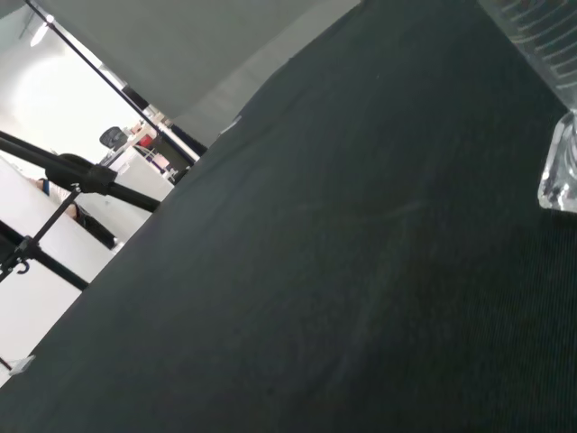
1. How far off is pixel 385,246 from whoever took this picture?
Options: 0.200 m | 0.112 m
0.200 m
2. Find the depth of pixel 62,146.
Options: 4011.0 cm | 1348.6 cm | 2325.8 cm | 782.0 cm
782.0 cm
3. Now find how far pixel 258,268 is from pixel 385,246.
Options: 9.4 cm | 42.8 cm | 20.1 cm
9.4 cm
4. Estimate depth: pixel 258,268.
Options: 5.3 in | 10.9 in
10.9 in
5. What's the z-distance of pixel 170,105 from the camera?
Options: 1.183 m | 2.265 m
2.265 m
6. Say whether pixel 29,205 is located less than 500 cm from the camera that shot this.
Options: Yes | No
Yes
